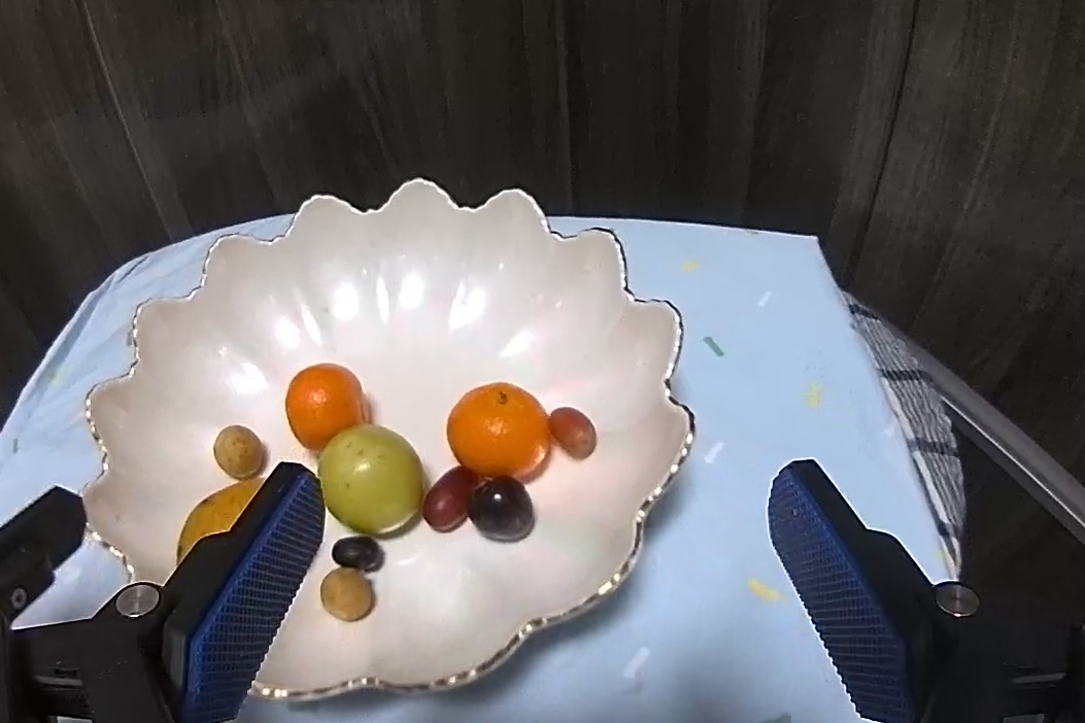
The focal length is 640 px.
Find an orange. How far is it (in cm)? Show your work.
Location: (498, 426)
Endpoints: (447, 426), (548, 433)
Span in pixels = √((548 - 447)² + (433 - 426)²) = 101 px
Real span ≈ 4.5 cm
Depth = focal length · real span / span in pixels = 640 · 4.5 / 101 = 28.5 cm
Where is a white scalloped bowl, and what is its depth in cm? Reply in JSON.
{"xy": [435, 296], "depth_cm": 36.1}
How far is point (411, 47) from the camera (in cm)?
55.2
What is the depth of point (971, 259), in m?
0.325
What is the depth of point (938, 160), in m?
0.322
